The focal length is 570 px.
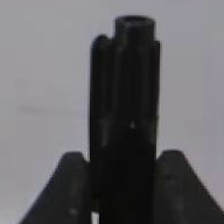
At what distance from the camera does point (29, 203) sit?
19.43 inches

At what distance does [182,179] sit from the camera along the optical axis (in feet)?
0.342

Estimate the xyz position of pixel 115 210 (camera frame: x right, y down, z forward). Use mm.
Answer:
(1, 20, 116)

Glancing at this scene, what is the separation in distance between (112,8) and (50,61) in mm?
67

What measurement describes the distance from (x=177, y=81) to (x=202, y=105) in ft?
0.072

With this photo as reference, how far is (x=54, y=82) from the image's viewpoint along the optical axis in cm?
37.6

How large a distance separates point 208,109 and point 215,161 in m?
0.047

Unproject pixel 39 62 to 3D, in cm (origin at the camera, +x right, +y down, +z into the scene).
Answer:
(-4.7, -3.2, 36.6)

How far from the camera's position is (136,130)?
0.111 m

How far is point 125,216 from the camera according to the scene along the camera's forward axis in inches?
4.59

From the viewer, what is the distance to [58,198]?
9.8 centimetres

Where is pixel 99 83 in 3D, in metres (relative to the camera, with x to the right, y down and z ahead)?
(-0.002, -0.006, 0.111)

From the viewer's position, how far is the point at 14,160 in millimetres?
459

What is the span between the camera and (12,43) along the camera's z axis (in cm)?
36.2

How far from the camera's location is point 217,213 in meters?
0.093
